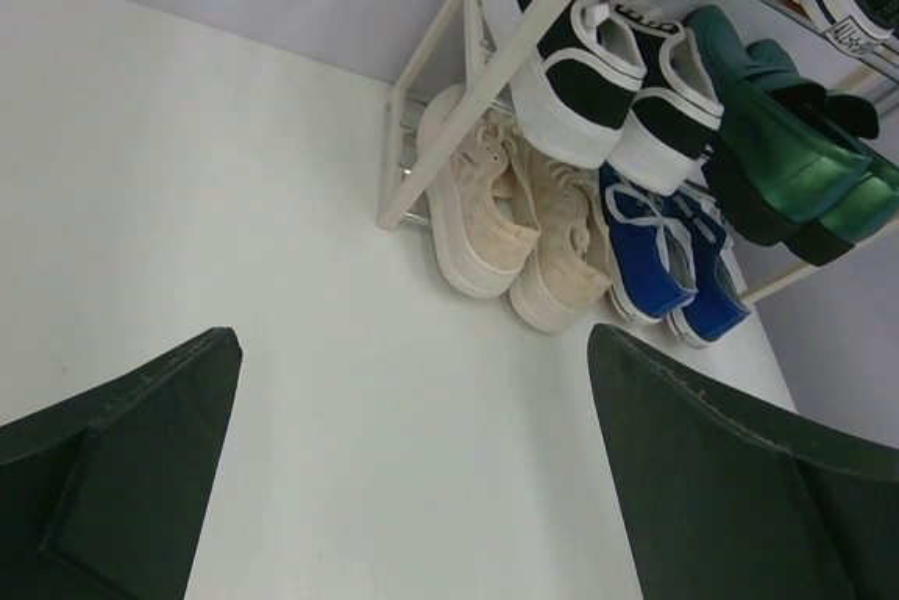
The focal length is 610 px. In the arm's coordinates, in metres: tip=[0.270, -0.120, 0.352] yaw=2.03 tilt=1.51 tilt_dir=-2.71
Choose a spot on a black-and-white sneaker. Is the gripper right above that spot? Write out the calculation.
Black-and-white sneaker: at (671, 125)
Where the gripper would land: (179, 565)
Error right in the picture ≈ 0.252 m
Error up in the picture ≈ 0.282 m
Picture right, in the arm's axes = (cos(yaw), sin(yaw)) = (cos(2.03), sin(2.03)) = (-0.443, 0.896)
Picture up, in the arm's axes = (-sin(yaw), cos(yaw)) = (-0.896, -0.443)
Move = error right · picture right + error up · picture up = 0.252 · (-0.443, 0.896) + 0.282 · (-0.896, -0.443) = (-0.364, 0.101) m
Goal = tip + move = (0.270, -0.120) + (-0.364, 0.101) = (-0.094, -0.019) m
Distance to move = √((-0.364)² + 0.101²) = 0.378 m
Lined up (within 0.02 m)? 0.378 ≥ 0.02, so no
